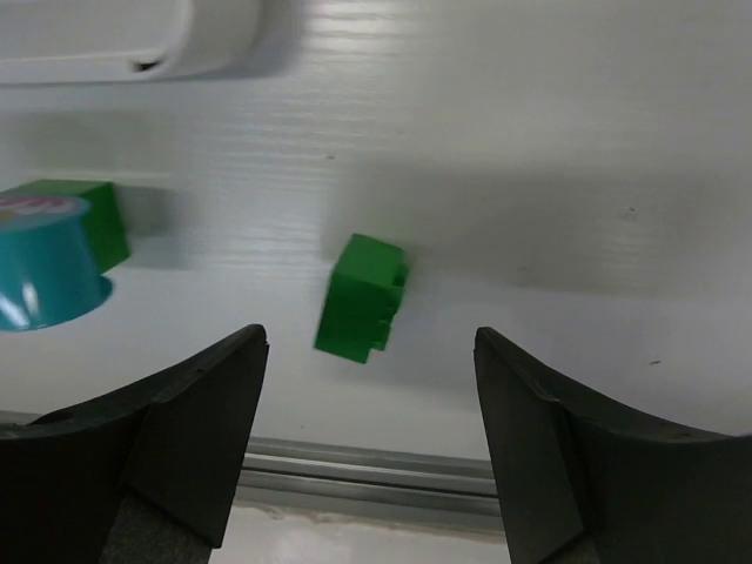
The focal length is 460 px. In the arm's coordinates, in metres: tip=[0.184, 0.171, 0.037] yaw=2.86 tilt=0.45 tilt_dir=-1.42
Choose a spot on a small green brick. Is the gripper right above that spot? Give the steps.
Small green brick: at (363, 297)
Where the gripper would land: (368, 337)
Error right in the image ≈ -0.002 m
Error up in the image ≈ 0.014 m
Image right, in the arm's axes = (cos(yaw), sin(yaw)) = (cos(2.86), sin(2.86)) = (-0.961, 0.278)
Image up, in the arm's axes = (-sin(yaw), cos(yaw)) = (-0.278, -0.961)
Move = error right * image right + error up * image up = -0.002 * (-0.961, 0.278) + 0.014 * (-0.278, -0.961) = (-0.002, -0.014) m
New position = tip + move = (0.184, 0.171) + (-0.002, -0.014) = (0.182, 0.157) m
Length of the move = sqrt((-0.002)^2 + (-0.014)^2) = 0.014 m
Lined up (within 0.02 m)? 0.014 < 0.02, so yes
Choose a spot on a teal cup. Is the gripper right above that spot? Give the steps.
Teal cup: at (40, 259)
Where the gripper would land: (368, 337)
Error right in the image ≈ -0.097 m
Error up in the image ≈ 0.028 m
Image right, in the arm's axes = (cos(yaw), sin(yaw)) = (cos(2.86), sin(2.86)) = (-0.961, 0.278)
Image up, in the arm's axes = (-sin(yaw), cos(yaw)) = (-0.278, -0.961)
Move = error right * image right + error up * image up = -0.097 * (-0.961, 0.278) + 0.028 * (-0.278, -0.961) = (0.085, -0.054) m
New position = tip + move = (0.184, 0.171) + (0.085, -0.054) = (0.269, 0.117) m
Length of the move = sqrt(0.085^2 + (-0.054)^2) = 0.101 m
Lined up (within 0.02 m)? 0.101 >= 0.02, so no
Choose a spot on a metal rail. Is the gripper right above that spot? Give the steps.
Metal rail: at (364, 464)
Where the gripper would land: (368, 337)
Error right in the image ≈ -0.011 m
Error up in the image ≈ -0.094 m
Image right, in the arm's axes = (cos(yaw), sin(yaw)) = (cos(2.86), sin(2.86)) = (-0.961, 0.278)
Image up, in the arm's axes = (-sin(yaw), cos(yaw)) = (-0.278, -0.961)
Move = error right * image right + error up * image up = -0.011 * (-0.961, 0.278) + (-0.094) * (-0.278, -0.961) = (0.037, 0.087) m
New position = tip + move = (0.184, 0.171) + (0.037, 0.087) = (0.221, 0.258) m
Length of the move = sqrt(0.037^2 + 0.087^2) = 0.095 m
Lined up (within 0.02 m)? 0.095 >= 0.02, so no
